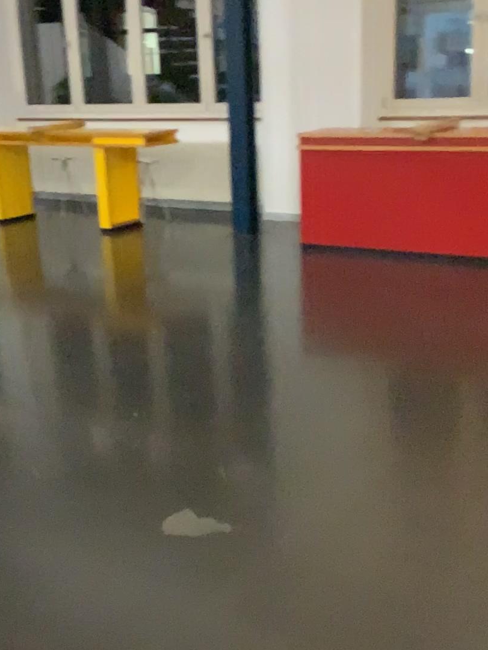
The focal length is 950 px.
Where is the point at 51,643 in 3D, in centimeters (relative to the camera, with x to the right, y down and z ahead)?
(-51, 84, 248)

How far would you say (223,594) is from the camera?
269 cm

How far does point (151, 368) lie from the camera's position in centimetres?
465

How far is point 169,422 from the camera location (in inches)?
157

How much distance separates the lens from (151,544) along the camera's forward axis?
2.98 metres

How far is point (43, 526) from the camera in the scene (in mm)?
3116

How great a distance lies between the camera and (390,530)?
303 cm

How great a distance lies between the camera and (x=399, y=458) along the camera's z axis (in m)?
3.58

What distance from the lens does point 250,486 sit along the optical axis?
3379 mm

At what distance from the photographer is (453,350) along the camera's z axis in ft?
15.7
